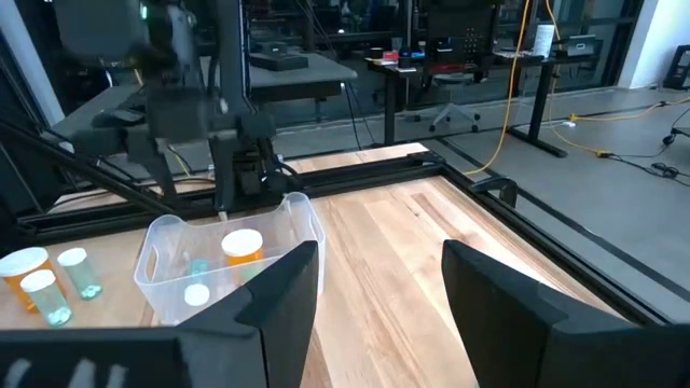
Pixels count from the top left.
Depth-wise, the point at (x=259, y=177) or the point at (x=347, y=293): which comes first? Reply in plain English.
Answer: Measured from the camera, the closer of the point at (x=259, y=177) and the point at (x=347, y=293) is the point at (x=347, y=293).
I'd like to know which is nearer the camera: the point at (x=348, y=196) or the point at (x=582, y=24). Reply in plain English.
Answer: Of the point at (x=348, y=196) and the point at (x=582, y=24), the camera is closer to the point at (x=348, y=196).
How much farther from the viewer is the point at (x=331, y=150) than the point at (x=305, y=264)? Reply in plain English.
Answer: Along the optical axis, the point at (x=331, y=150) lies beyond the point at (x=305, y=264) by 2.997 m.
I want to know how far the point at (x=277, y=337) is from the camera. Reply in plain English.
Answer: Looking through the camera, the point at (x=277, y=337) is about 0.066 m away.
